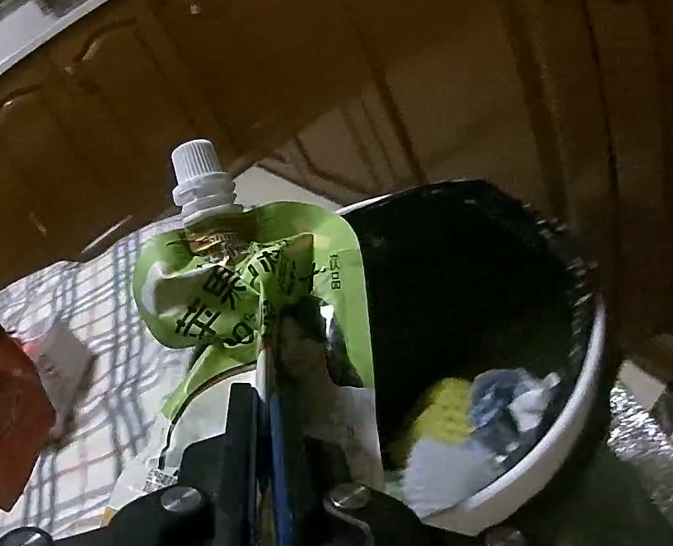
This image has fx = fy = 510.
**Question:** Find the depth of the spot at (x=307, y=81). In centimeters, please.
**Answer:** about 94.3 centimeters

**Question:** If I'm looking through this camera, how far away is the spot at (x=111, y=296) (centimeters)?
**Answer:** about 40.8 centimeters

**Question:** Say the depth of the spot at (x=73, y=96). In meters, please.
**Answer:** about 1.333 meters

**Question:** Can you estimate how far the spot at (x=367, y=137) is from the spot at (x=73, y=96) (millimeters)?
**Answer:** about 993 millimeters

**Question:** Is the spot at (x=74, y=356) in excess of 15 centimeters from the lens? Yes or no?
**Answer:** yes

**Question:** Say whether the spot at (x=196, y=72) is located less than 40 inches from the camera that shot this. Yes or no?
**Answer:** no

